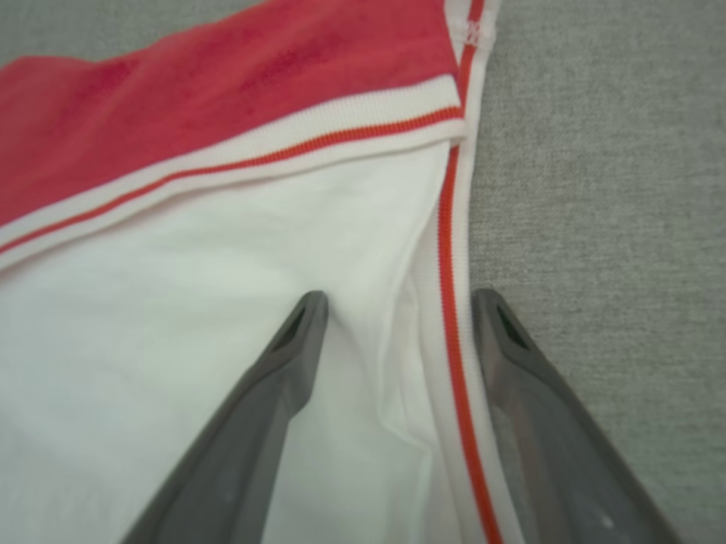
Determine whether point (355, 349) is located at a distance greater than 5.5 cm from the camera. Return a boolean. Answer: True
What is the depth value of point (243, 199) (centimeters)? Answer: 11 cm.
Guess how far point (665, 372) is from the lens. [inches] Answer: 3 in.
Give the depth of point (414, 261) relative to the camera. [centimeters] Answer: 10 cm.
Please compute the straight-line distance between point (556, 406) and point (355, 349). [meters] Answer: 0.05 m.
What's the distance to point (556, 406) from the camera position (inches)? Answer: 3 in.
